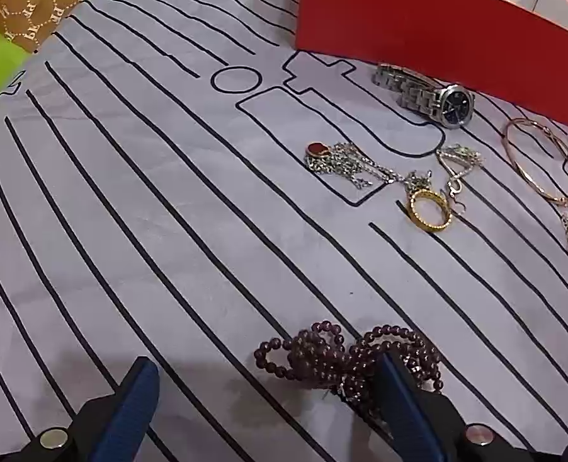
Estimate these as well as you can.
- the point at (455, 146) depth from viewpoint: 18.0 cm
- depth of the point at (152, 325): 12.5 cm
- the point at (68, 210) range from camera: 14.3 cm
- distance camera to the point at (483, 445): 6.8 cm
